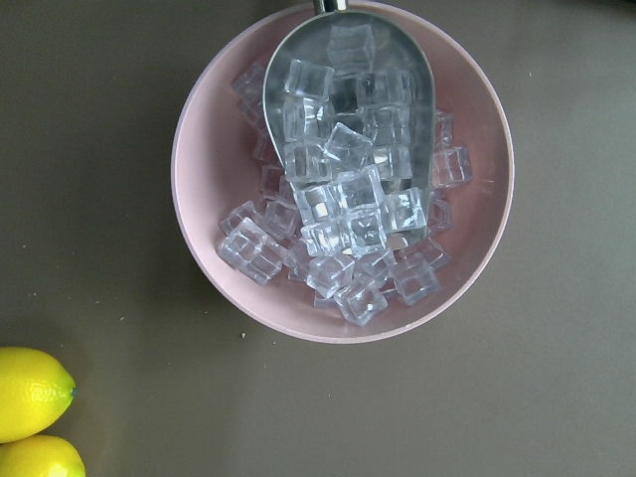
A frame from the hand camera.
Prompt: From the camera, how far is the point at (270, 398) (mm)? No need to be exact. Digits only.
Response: 374

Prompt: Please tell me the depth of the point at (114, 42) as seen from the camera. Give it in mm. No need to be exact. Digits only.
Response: 364

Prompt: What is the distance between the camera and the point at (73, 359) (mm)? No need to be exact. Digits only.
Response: 374

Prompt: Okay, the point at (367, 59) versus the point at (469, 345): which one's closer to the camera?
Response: point at (367, 59)

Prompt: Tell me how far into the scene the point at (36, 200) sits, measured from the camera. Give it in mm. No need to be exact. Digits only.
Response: 370

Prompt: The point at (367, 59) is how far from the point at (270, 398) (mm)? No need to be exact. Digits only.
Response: 267

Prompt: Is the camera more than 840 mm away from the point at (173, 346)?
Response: No.

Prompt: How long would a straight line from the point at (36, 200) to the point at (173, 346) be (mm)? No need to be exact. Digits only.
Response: 161

